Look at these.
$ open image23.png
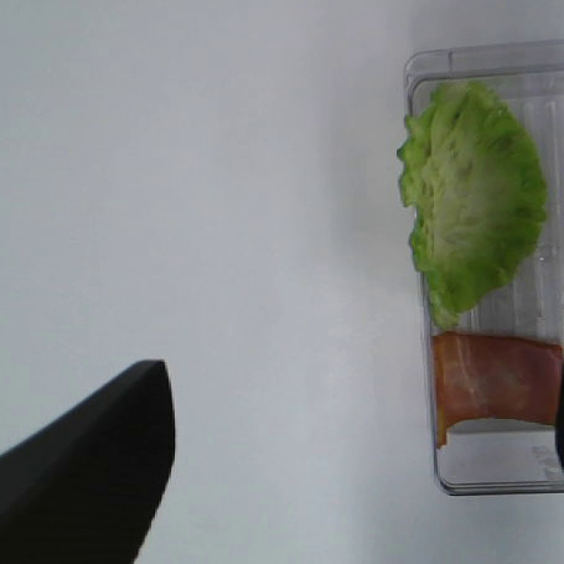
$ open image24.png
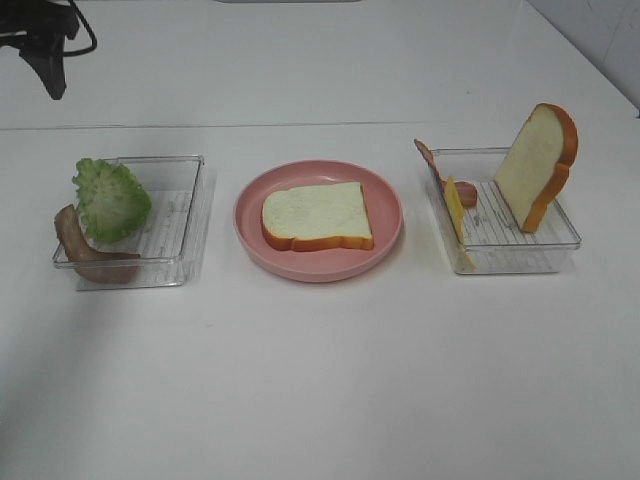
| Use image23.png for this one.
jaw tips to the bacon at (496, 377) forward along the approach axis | 0.17 m. |
